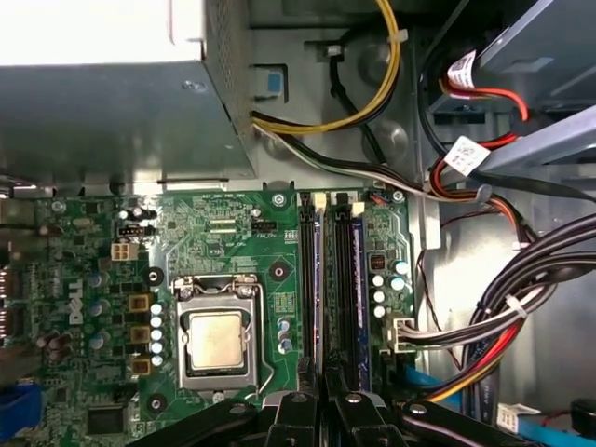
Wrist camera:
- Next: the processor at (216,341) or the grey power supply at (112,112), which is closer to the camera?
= grey power supply
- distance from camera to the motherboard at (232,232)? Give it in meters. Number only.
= 0.223
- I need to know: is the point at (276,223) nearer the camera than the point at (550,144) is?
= No.
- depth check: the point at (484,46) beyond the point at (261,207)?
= No.
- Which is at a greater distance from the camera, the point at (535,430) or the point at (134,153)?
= point at (535,430)
